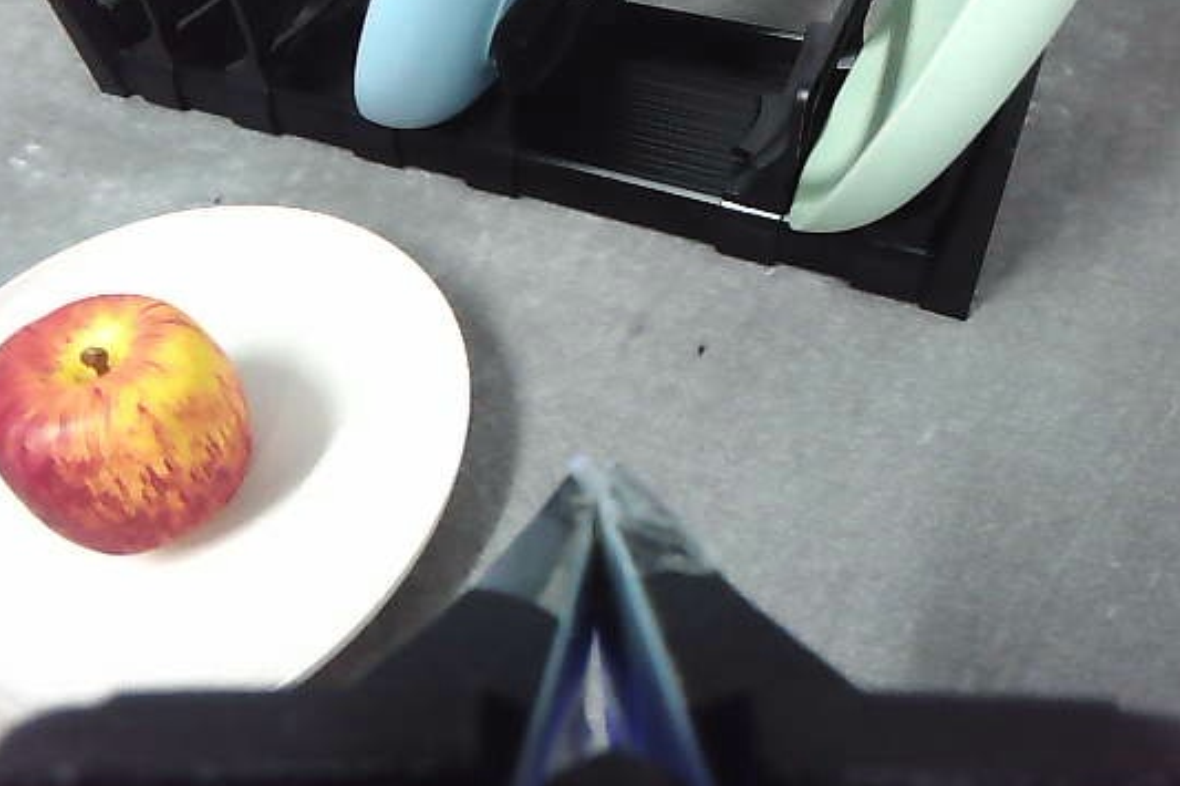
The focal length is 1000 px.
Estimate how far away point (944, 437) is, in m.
0.318
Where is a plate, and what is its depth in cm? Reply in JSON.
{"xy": [7, 623], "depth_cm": 30.0}
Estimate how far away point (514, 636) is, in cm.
8.7
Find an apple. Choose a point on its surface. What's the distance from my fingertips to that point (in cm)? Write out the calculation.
Where the fingertips would meet: at (596, 497), depth ≈ 13.4 cm
Apple: at (109, 406), depth ≈ 27.0 cm
Ahead = object depth - fingertip depth = 27.0 - 13.4 = 13.6 cm
Right of the fingertips ≈ -13.1 cm
Down from the fingertips ≈ 0.1 cm
Distance = √(ahead² + right² + down²) = √(13.6² + (-13.1)² + 0.1²) = 18.9 cm
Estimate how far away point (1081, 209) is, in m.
0.371
